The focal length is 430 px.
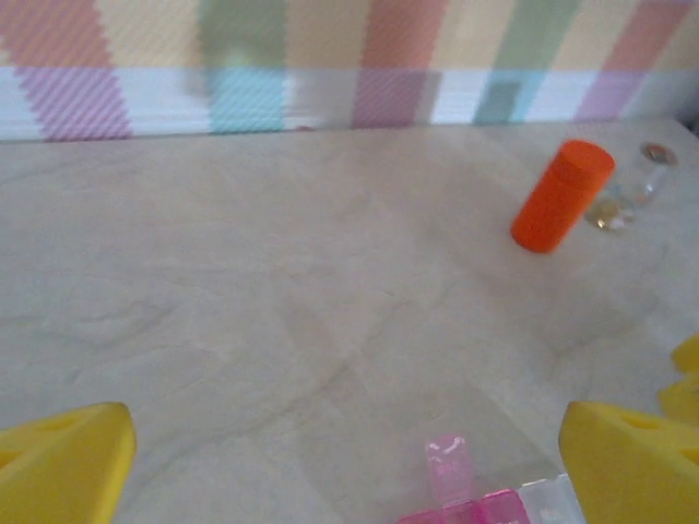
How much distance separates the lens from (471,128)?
595mm

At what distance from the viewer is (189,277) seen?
0.38 meters

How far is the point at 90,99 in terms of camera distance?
44.7 centimetres

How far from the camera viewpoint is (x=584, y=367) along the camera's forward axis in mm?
373

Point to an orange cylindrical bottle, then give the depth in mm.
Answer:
(563, 198), 398 mm

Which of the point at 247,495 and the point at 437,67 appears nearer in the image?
the point at 247,495

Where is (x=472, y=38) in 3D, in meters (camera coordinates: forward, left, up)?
(0.506, -0.154, 0.268)

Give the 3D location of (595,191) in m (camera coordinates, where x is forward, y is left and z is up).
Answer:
(0.391, -0.232, 0.066)

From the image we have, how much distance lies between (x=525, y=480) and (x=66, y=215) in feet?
1.48

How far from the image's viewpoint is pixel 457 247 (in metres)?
0.44

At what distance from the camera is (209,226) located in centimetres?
41.6

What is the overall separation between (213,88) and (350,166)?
174mm

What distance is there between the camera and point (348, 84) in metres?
0.51

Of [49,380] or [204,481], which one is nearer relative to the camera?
[204,481]

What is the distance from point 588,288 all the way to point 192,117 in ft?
1.54

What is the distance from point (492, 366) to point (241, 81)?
15.43 inches

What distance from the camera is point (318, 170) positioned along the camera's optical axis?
49.2 cm

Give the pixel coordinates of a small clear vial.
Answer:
[653, 164]

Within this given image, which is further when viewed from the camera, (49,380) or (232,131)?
(232,131)
